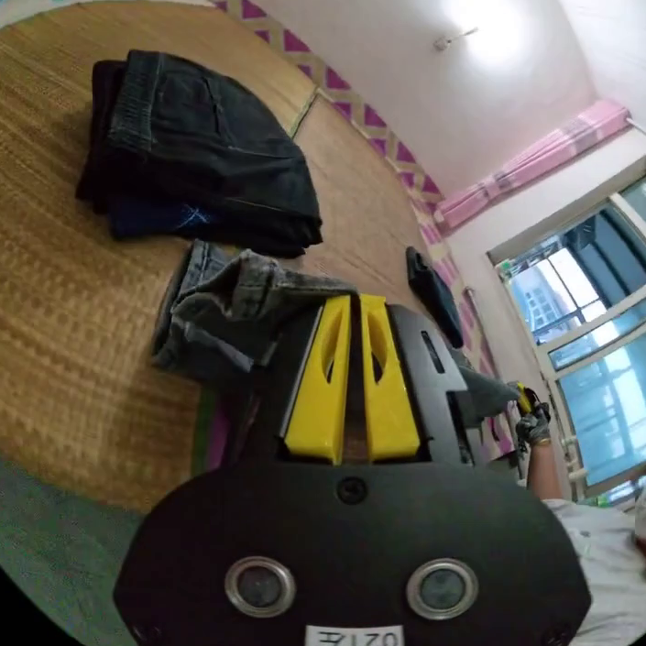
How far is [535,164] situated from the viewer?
133.2 centimetres

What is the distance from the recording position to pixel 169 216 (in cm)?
25.9

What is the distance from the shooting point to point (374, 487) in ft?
0.164

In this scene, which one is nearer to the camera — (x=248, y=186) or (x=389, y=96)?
(x=248, y=186)

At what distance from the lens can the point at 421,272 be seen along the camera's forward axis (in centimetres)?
81.6

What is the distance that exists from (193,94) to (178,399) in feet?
1.283

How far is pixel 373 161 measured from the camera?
139.1cm

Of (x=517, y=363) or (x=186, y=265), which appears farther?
(x=517, y=363)

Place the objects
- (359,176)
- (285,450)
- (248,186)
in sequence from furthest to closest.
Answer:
1. (359,176)
2. (248,186)
3. (285,450)

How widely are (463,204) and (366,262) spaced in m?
1.759

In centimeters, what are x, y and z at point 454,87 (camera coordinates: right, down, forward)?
(88.1, -167.3, 117.1)

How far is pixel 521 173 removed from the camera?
1439 mm

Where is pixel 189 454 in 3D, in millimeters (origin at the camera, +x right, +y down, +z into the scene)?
(-132, 129, 218)

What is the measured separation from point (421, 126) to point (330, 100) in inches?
29.02

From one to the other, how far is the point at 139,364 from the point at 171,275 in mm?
111

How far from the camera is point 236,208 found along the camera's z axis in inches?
12.30

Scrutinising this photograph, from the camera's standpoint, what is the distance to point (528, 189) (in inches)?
58.74

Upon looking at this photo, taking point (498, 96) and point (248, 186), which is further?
point (498, 96)

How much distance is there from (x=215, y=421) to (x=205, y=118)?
0.381 meters

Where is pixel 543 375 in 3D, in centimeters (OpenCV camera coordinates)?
(134.0, 37.4, 120.4)

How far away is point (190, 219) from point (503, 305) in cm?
183.4

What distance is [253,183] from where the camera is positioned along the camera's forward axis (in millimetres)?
325

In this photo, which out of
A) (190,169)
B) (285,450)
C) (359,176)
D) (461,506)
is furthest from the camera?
(359,176)
